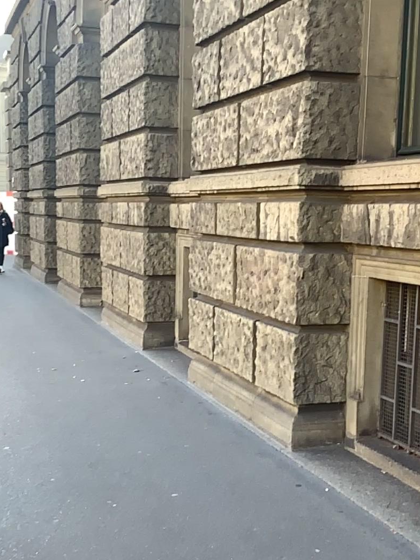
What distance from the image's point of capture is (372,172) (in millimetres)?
4833

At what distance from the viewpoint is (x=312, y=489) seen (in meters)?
4.66

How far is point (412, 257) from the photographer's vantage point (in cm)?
454

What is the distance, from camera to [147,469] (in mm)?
4893

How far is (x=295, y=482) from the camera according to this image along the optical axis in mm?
4813

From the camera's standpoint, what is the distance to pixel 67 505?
4243 mm

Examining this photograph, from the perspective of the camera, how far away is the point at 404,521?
13.6 feet

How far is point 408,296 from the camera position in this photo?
4852mm
